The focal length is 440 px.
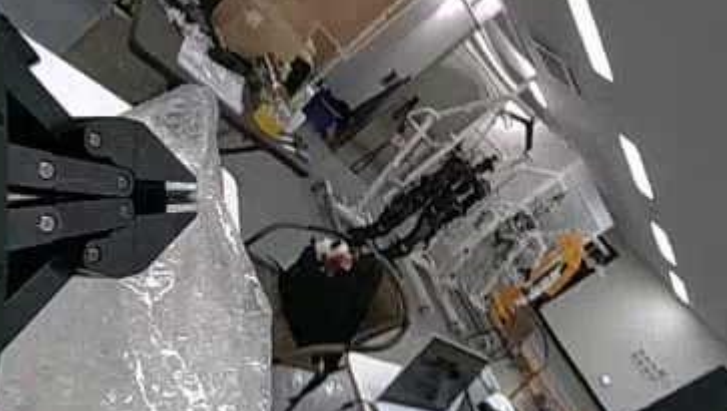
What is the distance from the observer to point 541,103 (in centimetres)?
677.4

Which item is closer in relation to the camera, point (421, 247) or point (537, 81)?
point (421, 247)

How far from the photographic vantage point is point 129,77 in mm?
1922

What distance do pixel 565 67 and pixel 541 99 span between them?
192.1cm

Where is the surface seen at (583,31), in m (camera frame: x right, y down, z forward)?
(1.893, -1.499, 3.639)

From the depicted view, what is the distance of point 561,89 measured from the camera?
547.1 cm

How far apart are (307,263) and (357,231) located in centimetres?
189.5

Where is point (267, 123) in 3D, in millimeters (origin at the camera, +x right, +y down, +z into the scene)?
(-349, -301, 1586)

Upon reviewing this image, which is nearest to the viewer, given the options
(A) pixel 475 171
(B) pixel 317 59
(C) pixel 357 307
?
(C) pixel 357 307

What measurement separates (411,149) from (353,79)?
1.98m

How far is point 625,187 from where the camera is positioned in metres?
6.19

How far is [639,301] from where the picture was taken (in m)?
8.27

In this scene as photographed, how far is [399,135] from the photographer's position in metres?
3.79

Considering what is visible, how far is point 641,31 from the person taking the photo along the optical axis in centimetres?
301.8

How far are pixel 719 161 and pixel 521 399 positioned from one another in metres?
2.80

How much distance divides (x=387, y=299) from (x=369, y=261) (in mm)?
253

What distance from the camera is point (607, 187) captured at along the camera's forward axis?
276.39 inches

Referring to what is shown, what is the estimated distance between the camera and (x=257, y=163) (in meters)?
3.38

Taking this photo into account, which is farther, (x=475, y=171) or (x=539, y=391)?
(x=539, y=391)

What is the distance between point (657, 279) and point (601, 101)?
5.37m

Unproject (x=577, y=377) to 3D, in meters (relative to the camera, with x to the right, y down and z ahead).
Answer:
(4.169, 3.350, 8.409)

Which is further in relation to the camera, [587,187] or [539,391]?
[587,187]

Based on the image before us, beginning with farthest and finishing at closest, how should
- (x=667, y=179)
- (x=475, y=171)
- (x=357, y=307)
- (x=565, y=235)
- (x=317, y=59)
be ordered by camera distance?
1. (x=565, y=235)
2. (x=667, y=179)
3. (x=317, y=59)
4. (x=475, y=171)
5. (x=357, y=307)
